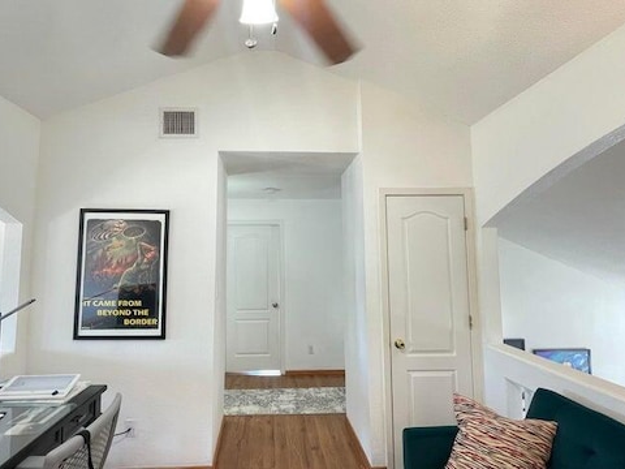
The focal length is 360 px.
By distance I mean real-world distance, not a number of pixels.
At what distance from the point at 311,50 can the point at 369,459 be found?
9.66 feet

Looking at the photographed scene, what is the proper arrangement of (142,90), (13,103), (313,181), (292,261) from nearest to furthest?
(13,103) → (142,90) → (313,181) → (292,261)

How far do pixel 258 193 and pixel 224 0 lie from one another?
262 centimetres

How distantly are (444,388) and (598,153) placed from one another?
1.73 metres

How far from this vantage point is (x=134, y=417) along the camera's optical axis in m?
2.42

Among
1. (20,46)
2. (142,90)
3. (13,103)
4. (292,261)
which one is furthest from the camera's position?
(292,261)

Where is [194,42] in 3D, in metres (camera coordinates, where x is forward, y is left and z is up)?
(1.88, 0.64, 1.04)

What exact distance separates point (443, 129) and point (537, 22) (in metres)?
1.02

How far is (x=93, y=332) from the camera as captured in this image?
241 cm

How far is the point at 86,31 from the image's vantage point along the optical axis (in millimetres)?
1921

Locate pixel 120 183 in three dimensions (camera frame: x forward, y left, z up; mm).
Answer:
(2539, 1436, 384)

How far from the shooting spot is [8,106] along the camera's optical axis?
7.08 ft

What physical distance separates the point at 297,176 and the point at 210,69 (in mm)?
1286

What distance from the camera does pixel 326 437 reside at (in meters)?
3.10

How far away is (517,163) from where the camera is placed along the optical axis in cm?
237

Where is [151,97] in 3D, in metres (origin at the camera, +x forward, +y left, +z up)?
(2.63, 1.24, 1.05)

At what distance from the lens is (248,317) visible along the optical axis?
4920mm

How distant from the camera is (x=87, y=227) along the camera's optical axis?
2.46m

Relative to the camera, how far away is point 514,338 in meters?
4.51

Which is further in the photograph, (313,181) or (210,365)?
(313,181)

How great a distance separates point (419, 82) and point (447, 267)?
1.33 metres

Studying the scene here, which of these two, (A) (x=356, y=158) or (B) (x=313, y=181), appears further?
(B) (x=313, y=181)
